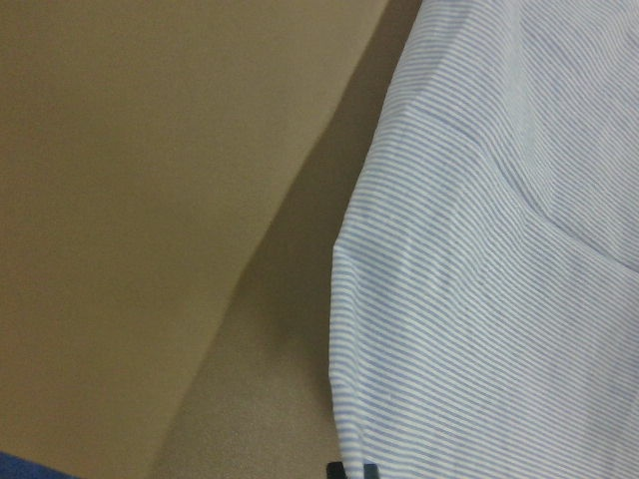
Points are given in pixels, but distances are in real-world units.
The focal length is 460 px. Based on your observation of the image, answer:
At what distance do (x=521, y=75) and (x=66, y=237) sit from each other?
225 mm

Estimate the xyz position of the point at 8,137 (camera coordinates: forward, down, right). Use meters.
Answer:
(0.164, -0.037, -0.111)

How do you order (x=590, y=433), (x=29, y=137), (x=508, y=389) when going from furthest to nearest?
(x=590, y=433) > (x=508, y=389) > (x=29, y=137)

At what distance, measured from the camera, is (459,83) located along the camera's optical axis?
0.729 feet

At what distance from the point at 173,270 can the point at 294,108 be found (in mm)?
85

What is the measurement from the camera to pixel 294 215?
201mm

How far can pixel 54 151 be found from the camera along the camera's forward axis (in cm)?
16.9

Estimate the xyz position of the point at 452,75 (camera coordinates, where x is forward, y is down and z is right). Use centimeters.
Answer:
(22.1, -8.0, 6.3)

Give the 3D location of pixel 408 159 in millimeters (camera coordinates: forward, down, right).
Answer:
(209, -37, 40)

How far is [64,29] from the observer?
17.0cm

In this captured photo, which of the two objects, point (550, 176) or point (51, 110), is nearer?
point (51, 110)

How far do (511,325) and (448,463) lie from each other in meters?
0.074

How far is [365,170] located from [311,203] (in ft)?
0.093

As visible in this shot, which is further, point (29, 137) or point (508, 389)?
point (508, 389)

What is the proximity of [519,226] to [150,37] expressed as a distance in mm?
192

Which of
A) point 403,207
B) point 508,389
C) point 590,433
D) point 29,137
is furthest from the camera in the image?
point 590,433

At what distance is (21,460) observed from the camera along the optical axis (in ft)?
0.543

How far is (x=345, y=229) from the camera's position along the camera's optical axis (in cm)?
19.7

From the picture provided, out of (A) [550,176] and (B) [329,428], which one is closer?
(B) [329,428]

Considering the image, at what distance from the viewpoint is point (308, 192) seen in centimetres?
20.3

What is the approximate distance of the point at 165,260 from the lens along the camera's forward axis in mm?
183

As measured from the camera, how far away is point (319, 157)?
20.5cm

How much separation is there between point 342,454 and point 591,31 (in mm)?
255
